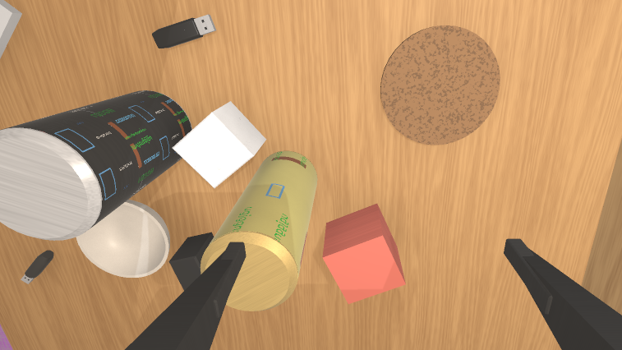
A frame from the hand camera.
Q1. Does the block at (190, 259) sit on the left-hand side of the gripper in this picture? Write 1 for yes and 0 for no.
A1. 1

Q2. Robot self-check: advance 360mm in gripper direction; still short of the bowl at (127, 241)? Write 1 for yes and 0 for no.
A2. 0

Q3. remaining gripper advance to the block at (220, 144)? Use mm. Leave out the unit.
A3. 126

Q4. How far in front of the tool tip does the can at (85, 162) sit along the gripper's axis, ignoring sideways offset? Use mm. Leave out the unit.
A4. 52

